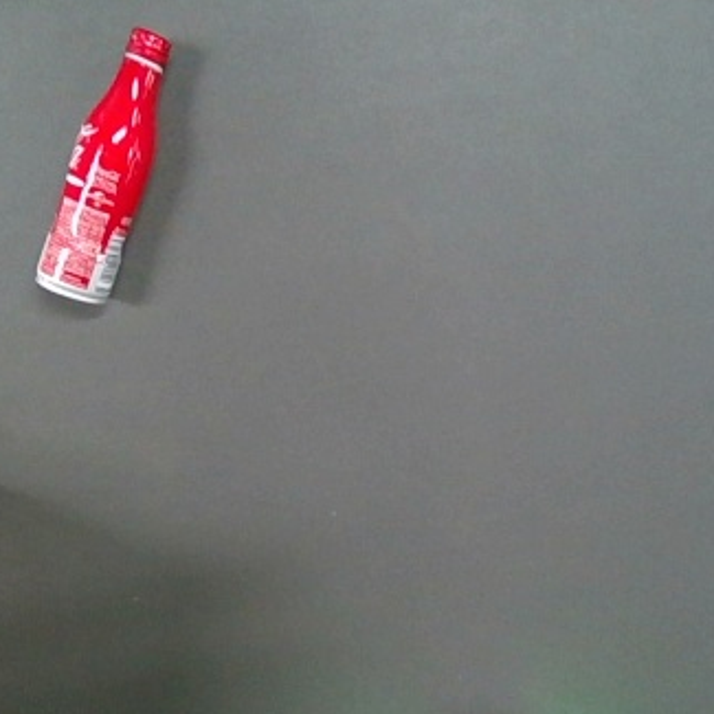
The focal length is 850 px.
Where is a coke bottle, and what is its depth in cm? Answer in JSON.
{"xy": [113, 152], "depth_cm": 57.5}
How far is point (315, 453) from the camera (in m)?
0.67
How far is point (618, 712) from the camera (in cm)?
73.0
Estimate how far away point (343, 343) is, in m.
0.65
